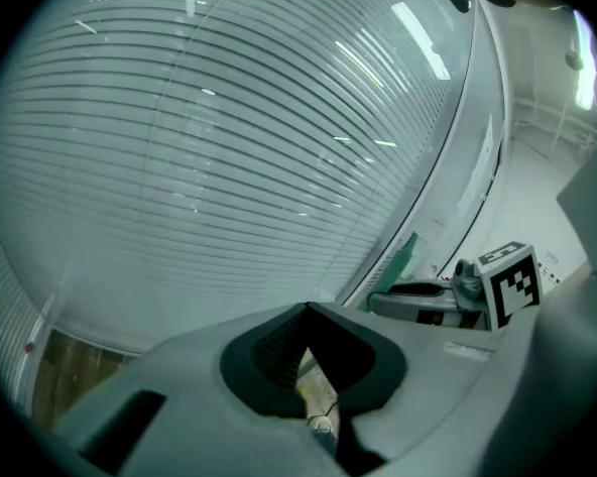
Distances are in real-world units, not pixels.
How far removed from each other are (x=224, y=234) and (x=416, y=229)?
0.677 meters

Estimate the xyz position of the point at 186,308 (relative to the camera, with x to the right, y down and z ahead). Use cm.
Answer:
(-28.4, 17.9, 32.1)

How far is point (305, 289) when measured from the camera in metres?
0.464

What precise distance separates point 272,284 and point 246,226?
18.8 centimetres

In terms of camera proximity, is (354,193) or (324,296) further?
(324,296)

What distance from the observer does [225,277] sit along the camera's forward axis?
0.318 m

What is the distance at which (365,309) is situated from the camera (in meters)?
0.181

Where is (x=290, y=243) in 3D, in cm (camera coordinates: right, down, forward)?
(-1.7, 1.1, 33.6)

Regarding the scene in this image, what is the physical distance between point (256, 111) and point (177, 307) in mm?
449

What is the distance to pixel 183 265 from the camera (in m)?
0.263

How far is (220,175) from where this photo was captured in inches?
8.22

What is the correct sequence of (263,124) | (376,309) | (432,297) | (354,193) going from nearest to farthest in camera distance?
(432,297), (376,309), (263,124), (354,193)

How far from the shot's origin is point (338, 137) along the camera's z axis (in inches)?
9.33

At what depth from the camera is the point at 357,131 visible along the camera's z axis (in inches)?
9.49

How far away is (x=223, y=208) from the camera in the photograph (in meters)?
0.238

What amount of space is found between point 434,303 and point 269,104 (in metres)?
0.320

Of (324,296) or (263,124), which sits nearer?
(263,124)

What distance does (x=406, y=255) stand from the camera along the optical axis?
0.493 ft

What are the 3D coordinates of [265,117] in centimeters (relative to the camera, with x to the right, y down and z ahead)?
(-4.9, -17.6, 18.3)

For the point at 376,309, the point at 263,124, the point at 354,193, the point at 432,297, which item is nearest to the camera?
the point at 432,297

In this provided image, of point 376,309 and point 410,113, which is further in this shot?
point 410,113

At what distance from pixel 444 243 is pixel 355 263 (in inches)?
35.45

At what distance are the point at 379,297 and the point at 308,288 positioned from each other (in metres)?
0.325
